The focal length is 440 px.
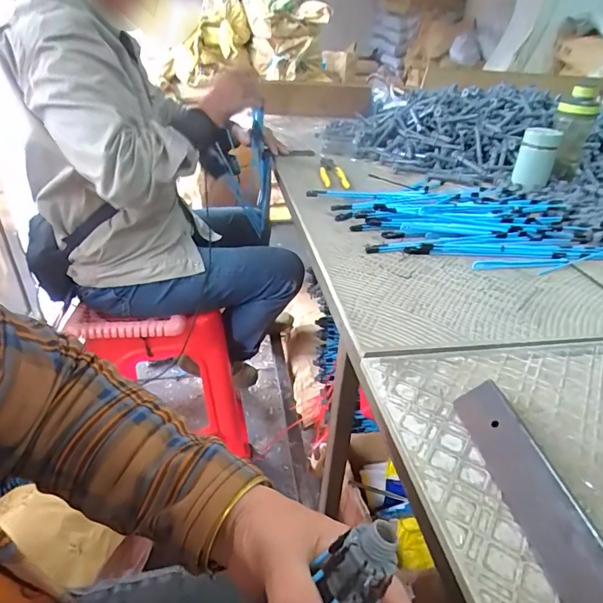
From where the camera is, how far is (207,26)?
1.93m

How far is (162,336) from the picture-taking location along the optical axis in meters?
0.91

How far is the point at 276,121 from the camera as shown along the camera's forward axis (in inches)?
51.15

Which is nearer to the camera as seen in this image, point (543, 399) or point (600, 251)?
point (543, 399)

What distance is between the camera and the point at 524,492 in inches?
11.14

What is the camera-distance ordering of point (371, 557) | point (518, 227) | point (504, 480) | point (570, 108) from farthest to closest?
point (570, 108)
point (518, 227)
point (504, 480)
point (371, 557)

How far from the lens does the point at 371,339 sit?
0.43m

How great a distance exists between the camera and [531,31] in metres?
2.19

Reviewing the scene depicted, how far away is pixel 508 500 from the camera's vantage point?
287 millimetres

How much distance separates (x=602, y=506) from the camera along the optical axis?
11.30 inches

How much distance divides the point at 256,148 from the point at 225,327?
41.7 centimetres

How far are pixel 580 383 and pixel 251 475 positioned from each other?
30.5cm

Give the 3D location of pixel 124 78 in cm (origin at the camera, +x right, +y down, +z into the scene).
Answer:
(-29.1, -36.5, 71.3)

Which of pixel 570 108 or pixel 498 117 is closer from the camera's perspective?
pixel 570 108

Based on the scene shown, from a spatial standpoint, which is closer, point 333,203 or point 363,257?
point 363,257

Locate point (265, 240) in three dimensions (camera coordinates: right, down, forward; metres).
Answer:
(-0.091, -0.152, 1.089)

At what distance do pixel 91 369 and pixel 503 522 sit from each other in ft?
0.99

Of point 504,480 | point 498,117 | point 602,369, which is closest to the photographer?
point 504,480

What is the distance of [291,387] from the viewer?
1262 mm

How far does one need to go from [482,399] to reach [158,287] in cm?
67.2

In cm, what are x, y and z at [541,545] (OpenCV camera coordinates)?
(14.3, 14.5, 25.9)

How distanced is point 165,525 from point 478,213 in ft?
1.94

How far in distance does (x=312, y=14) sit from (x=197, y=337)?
156.8cm
